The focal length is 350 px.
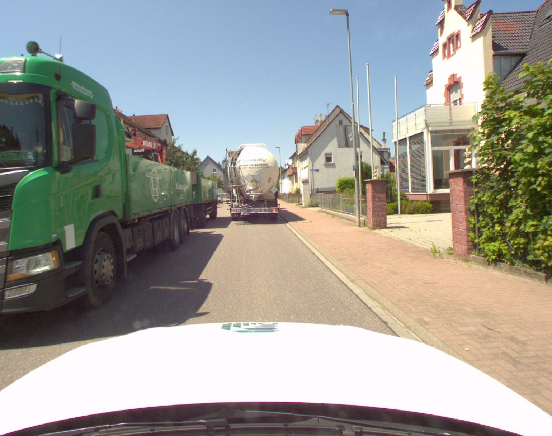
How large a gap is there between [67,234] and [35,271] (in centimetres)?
56

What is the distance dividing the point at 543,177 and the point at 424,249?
11.4ft

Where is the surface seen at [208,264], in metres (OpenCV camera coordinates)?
(-1.51, 0.97, 7.45)

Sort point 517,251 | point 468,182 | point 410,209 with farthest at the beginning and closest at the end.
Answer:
point 410,209 → point 468,182 → point 517,251

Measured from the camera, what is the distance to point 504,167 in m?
6.58

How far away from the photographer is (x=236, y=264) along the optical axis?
7.30 m

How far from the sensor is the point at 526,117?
5.42 meters

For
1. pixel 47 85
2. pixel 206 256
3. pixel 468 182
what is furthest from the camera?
pixel 206 256

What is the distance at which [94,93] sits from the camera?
465 cm

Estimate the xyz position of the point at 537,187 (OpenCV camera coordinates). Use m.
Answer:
(3.71, -0.45, 5.36)

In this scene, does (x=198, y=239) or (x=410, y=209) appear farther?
(x=410, y=209)

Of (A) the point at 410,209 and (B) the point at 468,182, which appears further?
(A) the point at 410,209

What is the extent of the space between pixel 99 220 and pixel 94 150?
0.97 m

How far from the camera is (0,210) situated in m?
3.80

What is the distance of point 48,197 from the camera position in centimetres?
355

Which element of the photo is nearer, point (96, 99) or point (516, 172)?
point (96, 99)

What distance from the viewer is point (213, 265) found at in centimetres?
732

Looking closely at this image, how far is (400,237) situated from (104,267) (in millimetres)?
8193

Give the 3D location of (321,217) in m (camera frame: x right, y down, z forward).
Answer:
(2.18, -0.07, 18.30)

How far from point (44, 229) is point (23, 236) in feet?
0.78

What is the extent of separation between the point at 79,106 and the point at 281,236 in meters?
8.20

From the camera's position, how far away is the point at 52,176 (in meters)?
3.59

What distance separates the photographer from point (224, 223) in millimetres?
17017
